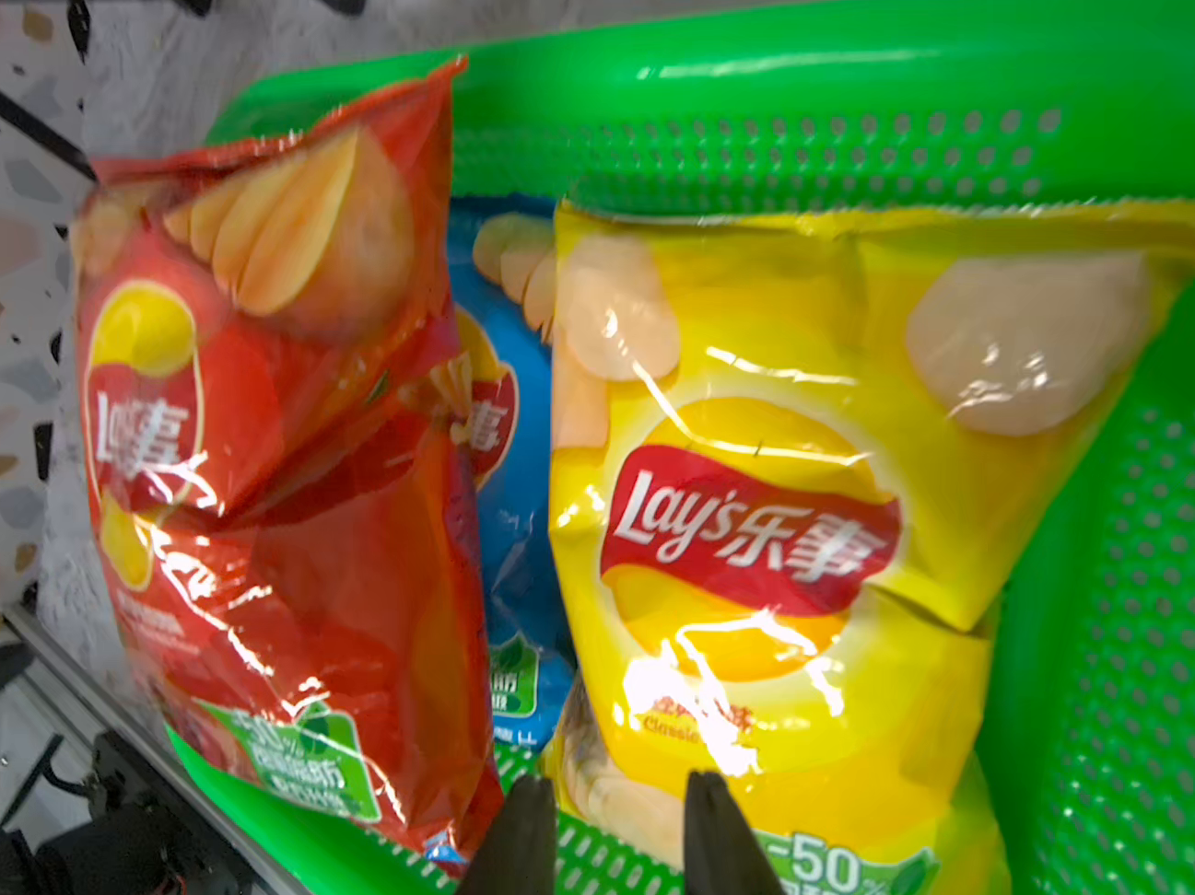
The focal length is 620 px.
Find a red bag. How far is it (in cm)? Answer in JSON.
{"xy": [274, 361], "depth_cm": 15.0}
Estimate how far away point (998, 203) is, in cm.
15.2
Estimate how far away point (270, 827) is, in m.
0.234
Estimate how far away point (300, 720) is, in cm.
16.0
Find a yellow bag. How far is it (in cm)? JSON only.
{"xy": [838, 392], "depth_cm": 14.6}
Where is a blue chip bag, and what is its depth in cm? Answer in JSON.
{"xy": [500, 334], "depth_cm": 21.2}
